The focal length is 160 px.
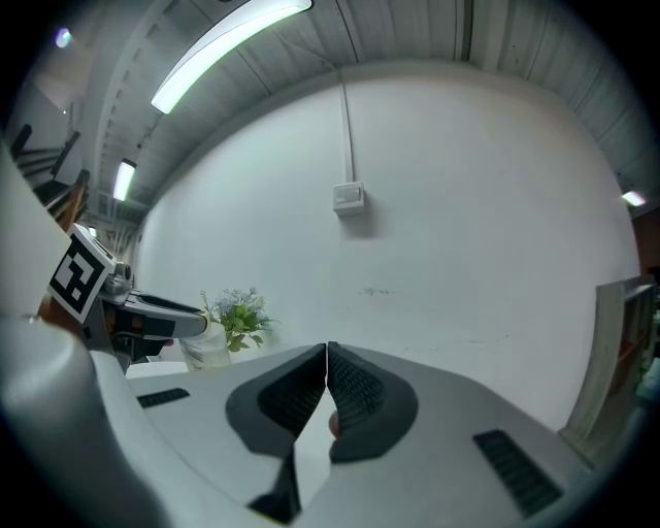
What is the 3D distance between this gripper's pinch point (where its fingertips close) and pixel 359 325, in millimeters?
305

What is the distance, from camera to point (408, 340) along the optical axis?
13.16 inches

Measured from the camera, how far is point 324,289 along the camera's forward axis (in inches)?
16.83

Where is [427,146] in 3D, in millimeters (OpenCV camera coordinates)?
(312, -378, 370)

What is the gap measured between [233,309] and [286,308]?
0.518 feet

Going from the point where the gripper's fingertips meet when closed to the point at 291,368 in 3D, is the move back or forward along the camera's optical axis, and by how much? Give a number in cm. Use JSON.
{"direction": "back", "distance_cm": 3.2}

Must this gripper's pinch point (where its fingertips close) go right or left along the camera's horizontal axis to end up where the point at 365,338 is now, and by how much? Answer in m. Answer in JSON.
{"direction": "right", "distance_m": 0.101}

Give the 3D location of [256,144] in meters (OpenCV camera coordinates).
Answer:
(-0.388, -0.654, 0.666)

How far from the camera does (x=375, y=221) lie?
403 mm

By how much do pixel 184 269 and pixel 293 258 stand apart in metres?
0.829

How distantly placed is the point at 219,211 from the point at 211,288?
1.263ft

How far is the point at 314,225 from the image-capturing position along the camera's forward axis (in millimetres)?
466

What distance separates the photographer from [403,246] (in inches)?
14.58

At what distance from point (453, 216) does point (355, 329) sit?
0.394 m

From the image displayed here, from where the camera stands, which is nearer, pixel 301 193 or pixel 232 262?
pixel 301 193

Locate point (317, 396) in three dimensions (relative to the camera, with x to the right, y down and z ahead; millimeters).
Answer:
(-8, 94, 93)

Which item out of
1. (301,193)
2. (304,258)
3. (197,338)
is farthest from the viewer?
(301,193)

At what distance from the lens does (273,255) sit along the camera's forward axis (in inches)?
19.84

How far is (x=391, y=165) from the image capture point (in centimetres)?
40.5

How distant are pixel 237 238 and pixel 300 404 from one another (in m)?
0.654

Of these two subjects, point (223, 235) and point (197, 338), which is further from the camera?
point (223, 235)

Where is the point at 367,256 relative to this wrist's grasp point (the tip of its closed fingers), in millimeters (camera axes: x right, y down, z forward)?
(109, -80, 292)

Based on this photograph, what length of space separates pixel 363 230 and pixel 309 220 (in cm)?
17.3

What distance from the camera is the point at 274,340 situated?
18.12 inches

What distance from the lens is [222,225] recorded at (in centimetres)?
64.4

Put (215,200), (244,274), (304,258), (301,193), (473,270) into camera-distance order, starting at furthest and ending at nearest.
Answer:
1. (215,200)
2. (244,274)
3. (301,193)
4. (304,258)
5. (473,270)

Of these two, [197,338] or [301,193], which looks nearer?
[197,338]
